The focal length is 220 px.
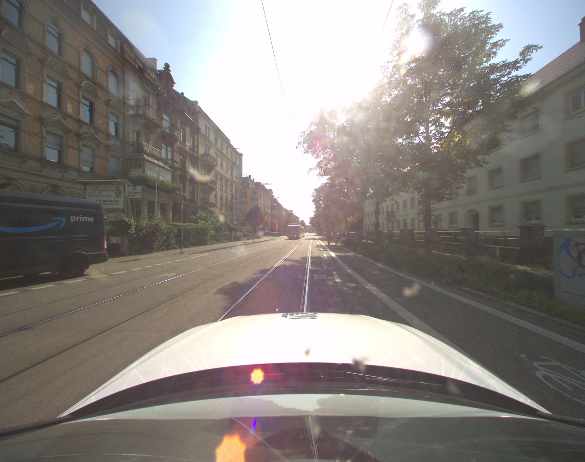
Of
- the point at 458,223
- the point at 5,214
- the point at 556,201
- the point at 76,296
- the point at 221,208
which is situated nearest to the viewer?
the point at 76,296

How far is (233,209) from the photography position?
48.2 m

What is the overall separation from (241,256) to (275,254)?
227 centimetres

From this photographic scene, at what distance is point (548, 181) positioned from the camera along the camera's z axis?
539 inches

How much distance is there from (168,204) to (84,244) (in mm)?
17347

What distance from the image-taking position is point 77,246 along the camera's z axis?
7.42 metres

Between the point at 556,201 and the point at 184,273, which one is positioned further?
the point at 556,201

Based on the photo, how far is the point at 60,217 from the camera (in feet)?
22.9

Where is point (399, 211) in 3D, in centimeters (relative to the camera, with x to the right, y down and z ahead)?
(1732, -309, 3680)

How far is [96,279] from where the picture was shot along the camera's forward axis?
284 inches

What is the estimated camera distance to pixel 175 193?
1021 inches

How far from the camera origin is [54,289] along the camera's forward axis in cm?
599

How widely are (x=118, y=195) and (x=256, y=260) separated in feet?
32.2

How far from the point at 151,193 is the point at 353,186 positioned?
18911 millimetres

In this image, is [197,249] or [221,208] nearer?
[197,249]

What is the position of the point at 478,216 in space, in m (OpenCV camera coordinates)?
(17.21, -1.24, 20.70)

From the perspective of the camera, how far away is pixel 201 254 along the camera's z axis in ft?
51.5

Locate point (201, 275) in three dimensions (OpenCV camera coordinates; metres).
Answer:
(-3.44, 1.62, 7.91)

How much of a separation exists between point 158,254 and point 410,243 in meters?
20.1

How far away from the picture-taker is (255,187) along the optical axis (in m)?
71.0

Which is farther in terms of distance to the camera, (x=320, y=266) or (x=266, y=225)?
(x=266, y=225)

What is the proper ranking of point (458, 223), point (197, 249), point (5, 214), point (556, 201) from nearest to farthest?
point (5, 214) → point (556, 201) → point (197, 249) → point (458, 223)

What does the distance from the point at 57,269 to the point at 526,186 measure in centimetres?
2514
